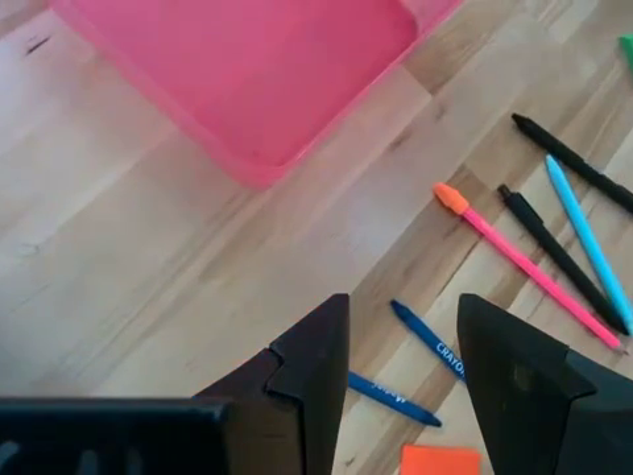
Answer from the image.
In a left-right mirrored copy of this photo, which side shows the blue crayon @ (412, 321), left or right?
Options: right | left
left
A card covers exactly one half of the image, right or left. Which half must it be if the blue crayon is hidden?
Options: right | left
right
